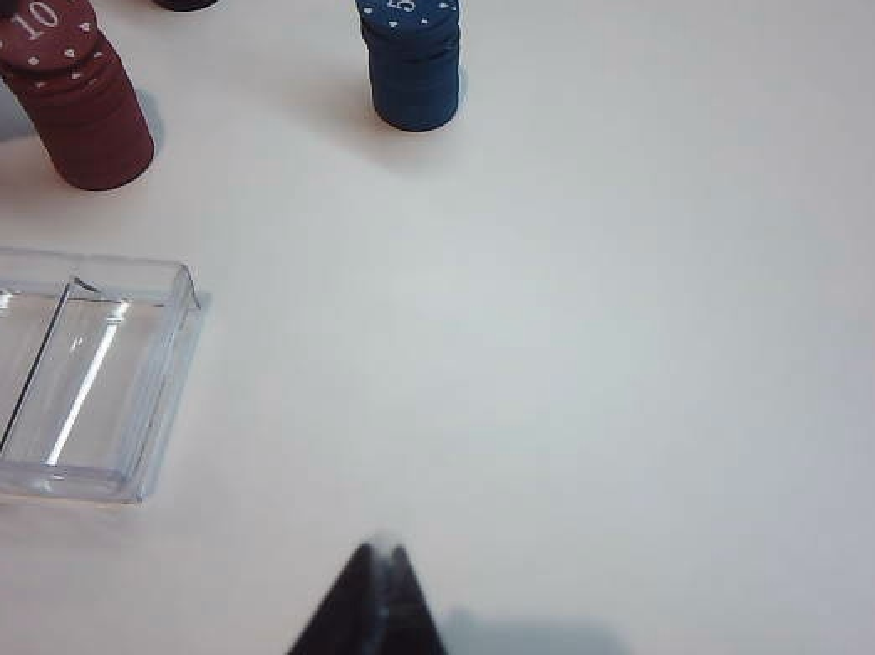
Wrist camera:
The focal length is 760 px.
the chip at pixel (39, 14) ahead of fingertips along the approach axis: 21.5 centimeters.
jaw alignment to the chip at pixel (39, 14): Left 14.4 centimeters, up 1.0 centimeters.
